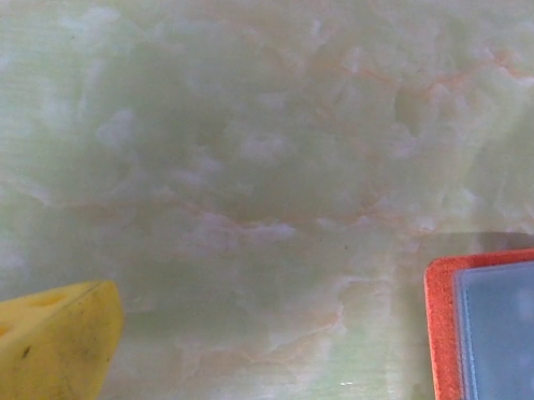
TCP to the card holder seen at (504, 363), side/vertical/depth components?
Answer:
6.5 cm to the right / 7.4 cm down / 2.9 cm forward.
